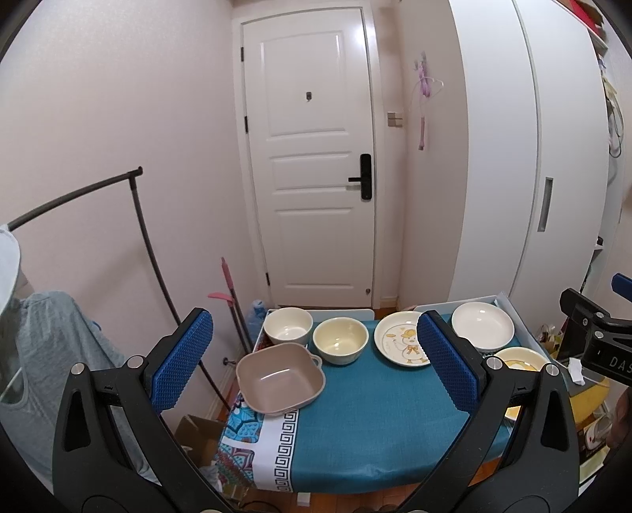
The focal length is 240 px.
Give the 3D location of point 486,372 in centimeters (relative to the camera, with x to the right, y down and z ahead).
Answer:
(6.0, 4.4, 6.2)

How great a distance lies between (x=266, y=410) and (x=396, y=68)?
159.3cm

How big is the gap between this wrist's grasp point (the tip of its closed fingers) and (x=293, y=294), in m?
1.65

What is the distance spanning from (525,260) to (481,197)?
1.126 feet

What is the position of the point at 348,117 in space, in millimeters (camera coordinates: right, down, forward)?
(180, -731, 1231)

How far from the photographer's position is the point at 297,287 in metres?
1.71

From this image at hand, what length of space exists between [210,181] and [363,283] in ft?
3.81

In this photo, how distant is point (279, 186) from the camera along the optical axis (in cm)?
144.2

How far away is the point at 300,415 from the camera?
39.8 centimetres

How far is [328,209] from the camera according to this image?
1.47 metres

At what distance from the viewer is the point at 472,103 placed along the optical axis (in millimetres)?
469

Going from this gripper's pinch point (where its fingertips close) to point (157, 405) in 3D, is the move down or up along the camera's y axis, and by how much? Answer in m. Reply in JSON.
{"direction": "down", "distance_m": 0.021}

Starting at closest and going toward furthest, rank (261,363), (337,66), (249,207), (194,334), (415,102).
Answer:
(194,334) < (261,363) < (415,102) < (337,66) < (249,207)

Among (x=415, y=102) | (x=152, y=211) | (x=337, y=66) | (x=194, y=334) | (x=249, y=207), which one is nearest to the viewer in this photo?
(x=194, y=334)

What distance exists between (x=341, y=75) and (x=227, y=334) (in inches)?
62.64

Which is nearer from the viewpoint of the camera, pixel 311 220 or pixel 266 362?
pixel 266 362

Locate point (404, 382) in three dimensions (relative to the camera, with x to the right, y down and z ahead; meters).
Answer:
(0.192, 0.298, 0.450)

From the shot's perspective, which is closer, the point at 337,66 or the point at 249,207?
the point at 337,66

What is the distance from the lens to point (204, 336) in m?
0.10

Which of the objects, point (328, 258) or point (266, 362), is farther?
point (328, 258)

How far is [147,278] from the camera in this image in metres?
0.68

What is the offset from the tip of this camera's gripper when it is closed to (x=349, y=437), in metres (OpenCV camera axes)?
(0.061, 0.317, 0.214)

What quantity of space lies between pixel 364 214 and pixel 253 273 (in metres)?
0.83

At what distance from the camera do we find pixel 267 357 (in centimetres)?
47.8

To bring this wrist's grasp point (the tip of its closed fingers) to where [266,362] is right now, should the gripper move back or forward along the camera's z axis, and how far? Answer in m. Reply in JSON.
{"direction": "forward", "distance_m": 0.345}

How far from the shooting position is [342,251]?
1.56m

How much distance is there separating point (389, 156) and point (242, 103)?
93.6cm
